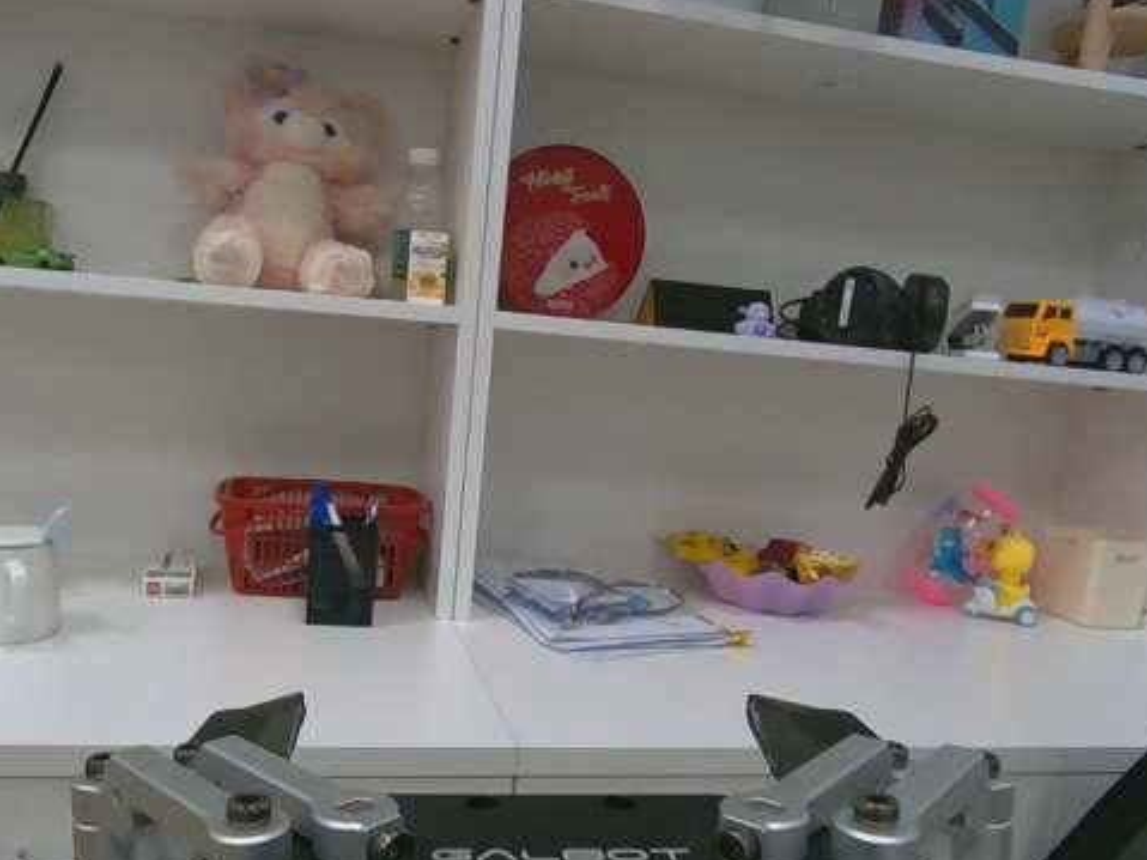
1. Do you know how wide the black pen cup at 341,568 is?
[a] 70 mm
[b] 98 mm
[a]
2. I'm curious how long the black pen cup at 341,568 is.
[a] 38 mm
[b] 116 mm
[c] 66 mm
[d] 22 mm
[b]
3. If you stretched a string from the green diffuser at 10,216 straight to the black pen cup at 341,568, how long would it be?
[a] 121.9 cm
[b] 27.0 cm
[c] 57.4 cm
[c]
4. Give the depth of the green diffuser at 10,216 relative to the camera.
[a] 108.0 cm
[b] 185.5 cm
[a]
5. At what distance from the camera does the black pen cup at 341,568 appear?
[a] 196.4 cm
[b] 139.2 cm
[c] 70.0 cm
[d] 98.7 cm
[d]
